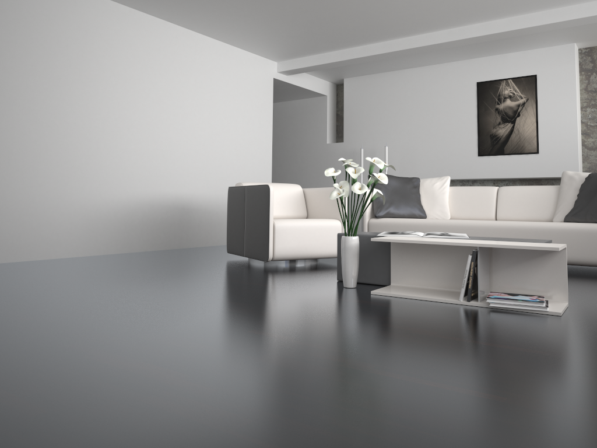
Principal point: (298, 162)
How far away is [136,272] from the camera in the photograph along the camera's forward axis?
147 inches

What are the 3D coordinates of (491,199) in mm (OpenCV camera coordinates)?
(1852, 354, 4933)

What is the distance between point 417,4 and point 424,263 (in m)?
3.03

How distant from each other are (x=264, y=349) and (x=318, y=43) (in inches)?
200

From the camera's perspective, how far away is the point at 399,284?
123 inches

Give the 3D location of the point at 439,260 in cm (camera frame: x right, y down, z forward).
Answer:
(82, 57, 299)

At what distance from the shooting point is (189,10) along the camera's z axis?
5.33 m

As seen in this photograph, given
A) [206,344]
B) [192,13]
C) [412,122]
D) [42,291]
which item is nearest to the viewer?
[206,344]

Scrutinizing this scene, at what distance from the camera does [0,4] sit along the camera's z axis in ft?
13.9

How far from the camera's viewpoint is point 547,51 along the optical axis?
642 cm

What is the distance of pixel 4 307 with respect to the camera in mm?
2430

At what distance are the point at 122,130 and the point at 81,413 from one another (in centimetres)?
421

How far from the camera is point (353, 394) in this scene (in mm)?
1371

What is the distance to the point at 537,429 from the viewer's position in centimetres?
116

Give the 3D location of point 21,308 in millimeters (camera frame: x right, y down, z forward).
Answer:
(-1305, 688, 2422)

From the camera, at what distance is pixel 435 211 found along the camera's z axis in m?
5.06

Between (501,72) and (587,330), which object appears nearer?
(587,330)

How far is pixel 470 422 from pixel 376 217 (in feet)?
12.3

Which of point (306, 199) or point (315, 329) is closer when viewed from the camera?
point (315, 329)

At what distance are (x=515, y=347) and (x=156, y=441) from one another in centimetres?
132

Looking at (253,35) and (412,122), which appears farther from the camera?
(412,122)

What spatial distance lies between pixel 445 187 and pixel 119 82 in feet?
11.3

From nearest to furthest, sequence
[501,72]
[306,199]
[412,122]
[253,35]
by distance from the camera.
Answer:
[306,199]
[253,35]
[501,72]
[412,122]
